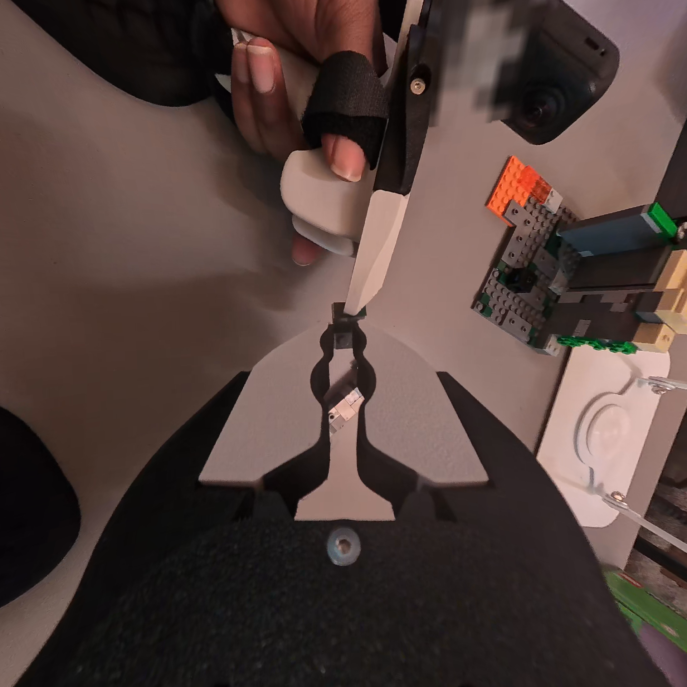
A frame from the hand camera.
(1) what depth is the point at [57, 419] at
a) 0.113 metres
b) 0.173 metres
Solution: b)
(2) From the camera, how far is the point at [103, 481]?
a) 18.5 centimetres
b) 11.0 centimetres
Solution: a)
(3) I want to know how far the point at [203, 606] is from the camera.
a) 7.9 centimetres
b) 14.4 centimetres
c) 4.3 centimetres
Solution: c)
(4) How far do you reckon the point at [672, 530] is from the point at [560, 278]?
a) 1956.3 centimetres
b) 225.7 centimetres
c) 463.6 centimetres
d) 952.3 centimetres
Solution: b)
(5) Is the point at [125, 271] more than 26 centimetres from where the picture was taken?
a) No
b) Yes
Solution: a)
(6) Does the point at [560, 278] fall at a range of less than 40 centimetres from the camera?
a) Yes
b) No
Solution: a)
